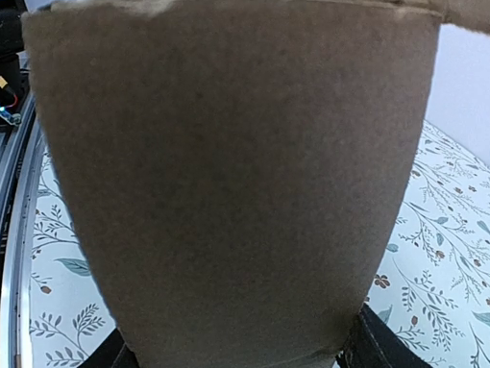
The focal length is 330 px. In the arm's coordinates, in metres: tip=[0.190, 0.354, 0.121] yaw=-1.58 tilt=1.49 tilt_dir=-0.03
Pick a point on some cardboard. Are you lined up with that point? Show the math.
Cardboard: pixel (233, 125)
Spot straight below the gripper: below the picture
Offset right in the picture ≈ -0.014 m
Offset up in the picture ≈ -0.016 m (as if seen from straight overhead; perspective puts the point's pixel above the landing spot)
Picture right, in the arm's axes = (cos(yaw), sin(yaw)) = (cos(-1.58), sin(-1.58)) = (-0.009, -1.000)
Picture up, in the arm's axes = (-sin(yaw), cos(yaw)) = (1.000, -0.009)
Move = offset right × picture right + offset up × picture up = -0.014 × (-0.009, -1.000) + (-0.016) × (1.000, -0.009) = (-0.016, 0.014) m
Goal = tip + move = (0.190, 0.354) + (-0.016, 0.014) = (0.174, 0.368) m
Length of the move = √((-0.016)² + 0.014²) = 0.021 m
Lined up (within 0.02 m)? 0.021 ≥ 0.02, so no
